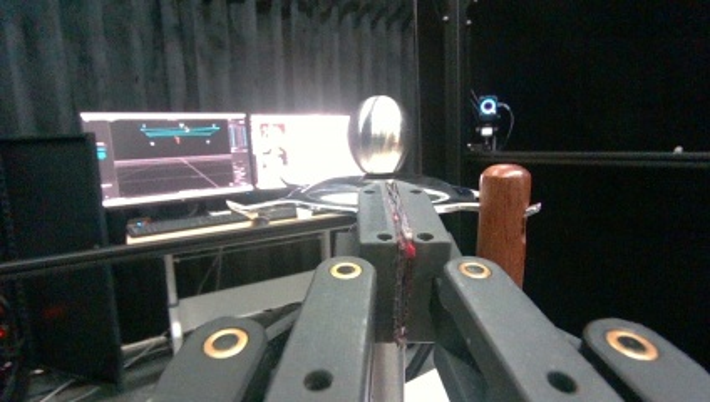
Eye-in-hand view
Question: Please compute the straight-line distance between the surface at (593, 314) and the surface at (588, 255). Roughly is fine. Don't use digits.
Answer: Twenty centimetres.

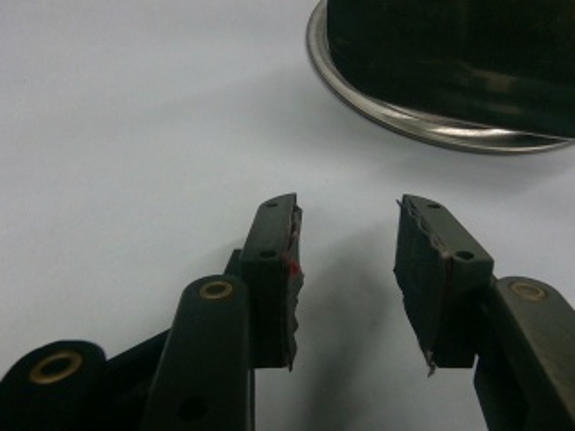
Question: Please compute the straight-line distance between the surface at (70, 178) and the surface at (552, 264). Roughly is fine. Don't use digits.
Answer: Seventeen centimetres.

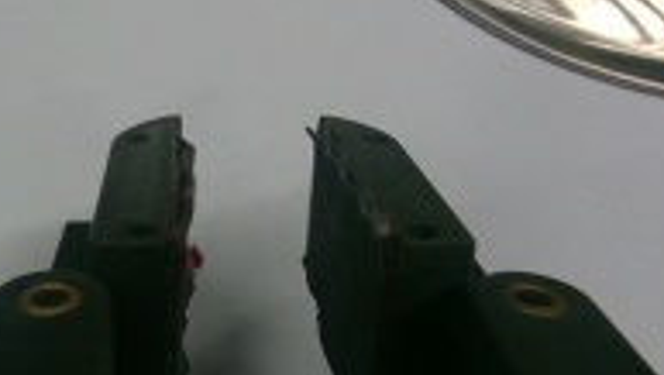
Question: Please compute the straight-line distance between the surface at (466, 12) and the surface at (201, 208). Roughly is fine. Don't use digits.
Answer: Eight centimetres.

